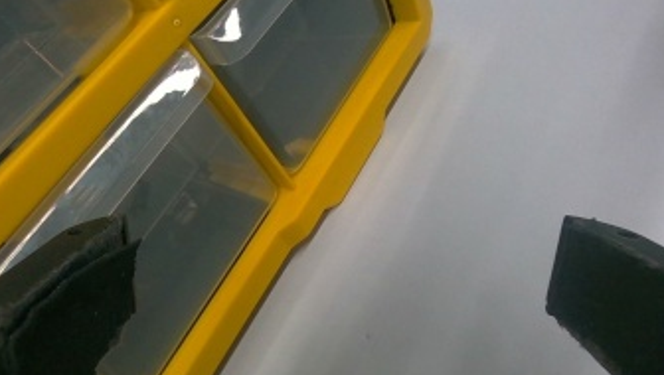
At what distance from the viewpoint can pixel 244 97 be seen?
16.8cm

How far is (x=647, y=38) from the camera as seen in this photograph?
0.202m

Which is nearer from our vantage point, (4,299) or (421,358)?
(4,299)

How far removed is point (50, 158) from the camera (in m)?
0.112

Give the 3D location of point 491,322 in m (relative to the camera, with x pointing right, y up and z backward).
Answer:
(0.056, -0.048, -0.155)

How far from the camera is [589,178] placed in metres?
0.173

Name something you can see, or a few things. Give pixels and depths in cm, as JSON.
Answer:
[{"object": "bottom drawer", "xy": [180, 231], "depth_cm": 16.2}]

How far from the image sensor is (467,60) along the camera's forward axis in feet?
0.784

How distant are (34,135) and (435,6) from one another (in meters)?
0.244

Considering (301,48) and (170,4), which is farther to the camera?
(301,48)

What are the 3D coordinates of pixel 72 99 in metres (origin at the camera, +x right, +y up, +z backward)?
(-0.073, 0.025, -0.116)

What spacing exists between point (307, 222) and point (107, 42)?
0.109 m

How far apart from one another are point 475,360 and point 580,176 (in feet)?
0.276

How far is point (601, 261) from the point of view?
68 millimetres

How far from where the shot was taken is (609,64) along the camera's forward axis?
0.202m

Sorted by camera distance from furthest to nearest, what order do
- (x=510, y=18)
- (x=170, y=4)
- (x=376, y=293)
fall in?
1. (x=510, y=18)
2. (x=376, y=293)
3. (x=170, y=4)

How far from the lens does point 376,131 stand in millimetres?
226

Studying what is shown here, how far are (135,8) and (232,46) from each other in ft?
0.106
